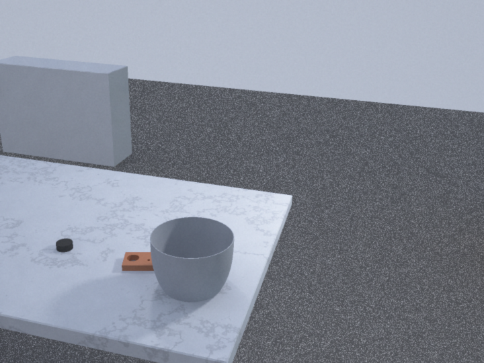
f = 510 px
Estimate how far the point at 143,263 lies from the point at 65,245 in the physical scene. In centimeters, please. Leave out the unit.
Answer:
16.9
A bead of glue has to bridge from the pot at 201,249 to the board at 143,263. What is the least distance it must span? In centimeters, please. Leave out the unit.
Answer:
1.9
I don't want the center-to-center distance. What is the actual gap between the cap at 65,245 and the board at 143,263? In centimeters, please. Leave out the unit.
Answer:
11.3
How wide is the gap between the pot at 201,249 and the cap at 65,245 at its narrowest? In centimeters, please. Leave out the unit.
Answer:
20.0
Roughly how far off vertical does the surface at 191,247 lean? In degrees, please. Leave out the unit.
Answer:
12
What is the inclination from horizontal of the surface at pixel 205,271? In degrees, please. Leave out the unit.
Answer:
87
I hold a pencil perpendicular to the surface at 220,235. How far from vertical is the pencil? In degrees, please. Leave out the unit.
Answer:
87
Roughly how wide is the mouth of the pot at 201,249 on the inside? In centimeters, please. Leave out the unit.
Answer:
14.2
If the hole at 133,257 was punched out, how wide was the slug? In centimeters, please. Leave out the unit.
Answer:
2.3
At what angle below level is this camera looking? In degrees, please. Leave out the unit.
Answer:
23
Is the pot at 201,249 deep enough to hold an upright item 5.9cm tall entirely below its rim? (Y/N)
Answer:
Y
